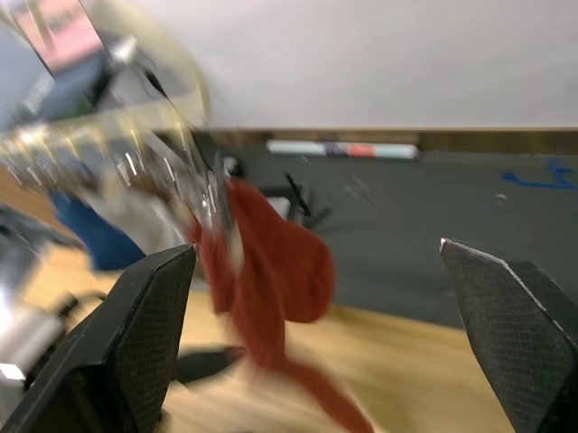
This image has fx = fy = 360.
Operator: If I'm looking through this camera, how far away is the point at (500, 312)? Use mm. Tell me briefly.
Robot: Approximately 76 millimeters.
Operator: Which object has the greater depth, the point at (504, 407) or the point at (40, 345)? Answer in a sentence.
Robot: That's the point at (40, 345).
Operator: What's the camera's distance to the point at (362, 369)? Use mm. Tell me briefly.
Robot: Close to 323 millimeters.
Operator: How far back from the lens is the point at (277, 419)? Use mm. Tell me briefly.
Robot: Somewhere near 331 millimeters.
Operator: Need depth of the point at (279, 406) from the camera. Use mm. Answer in a sentence.
Robot: Its depth is about 337 millimeters.
Operator: I want to know how far the point at (279, 406) is from the point at (277, 419). Use mm. Tell me briefly.
Robot: 11 millimeters
